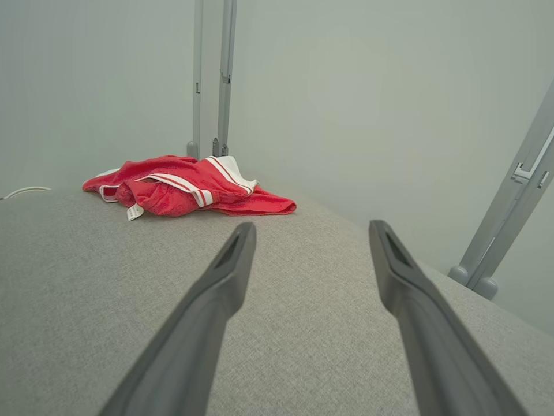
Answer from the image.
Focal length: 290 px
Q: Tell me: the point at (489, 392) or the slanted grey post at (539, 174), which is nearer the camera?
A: the point at (489, 392)
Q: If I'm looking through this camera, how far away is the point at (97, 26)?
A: approximately 79.7 cm
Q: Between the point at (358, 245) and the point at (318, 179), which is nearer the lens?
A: the point at (358, 245)
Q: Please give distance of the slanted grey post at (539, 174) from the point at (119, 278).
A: approximately 70.7 cm
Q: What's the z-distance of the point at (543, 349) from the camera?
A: approximately 28.0 cm
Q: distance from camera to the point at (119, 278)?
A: approximately 30.2 cm
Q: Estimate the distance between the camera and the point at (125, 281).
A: approximately 30.0 cm
